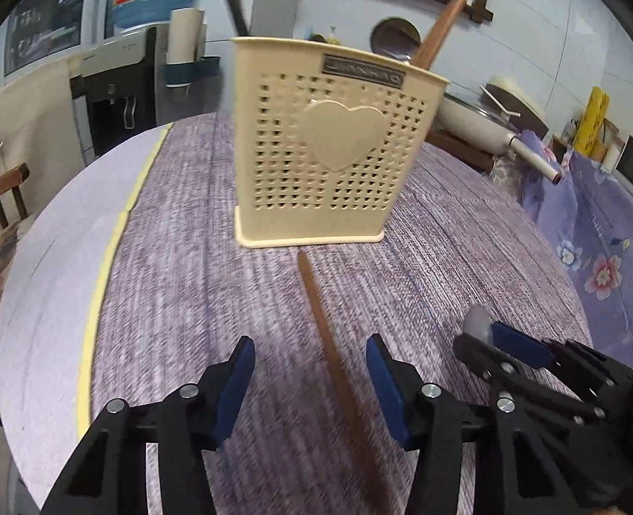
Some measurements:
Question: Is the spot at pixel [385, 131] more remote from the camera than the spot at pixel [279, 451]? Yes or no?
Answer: Yes.

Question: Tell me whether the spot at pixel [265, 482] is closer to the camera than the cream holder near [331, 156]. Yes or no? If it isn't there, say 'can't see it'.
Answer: Yes.

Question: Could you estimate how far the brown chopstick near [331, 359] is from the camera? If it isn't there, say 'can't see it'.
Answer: 15.2 centimetres.

